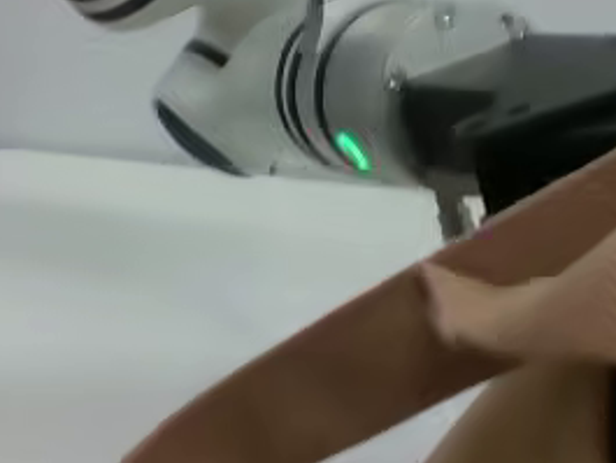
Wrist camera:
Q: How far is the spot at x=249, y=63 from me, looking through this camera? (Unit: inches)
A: Roughly 17.6 inches from the viewpoint.
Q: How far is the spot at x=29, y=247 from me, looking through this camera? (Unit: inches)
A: Roughly 30.6 inches from the viewpoint.
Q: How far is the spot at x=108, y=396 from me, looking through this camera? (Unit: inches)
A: Roughly 26.6 inches from the viewpoint.
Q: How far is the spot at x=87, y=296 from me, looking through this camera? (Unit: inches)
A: Roughly 29.3 inches from the viewpoint.
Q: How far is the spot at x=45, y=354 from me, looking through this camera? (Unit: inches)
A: Roughly 27.4 inches from the viewpoint.
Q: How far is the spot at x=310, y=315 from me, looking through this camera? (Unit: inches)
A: Roughly 30.2 inches from the viewpoint.
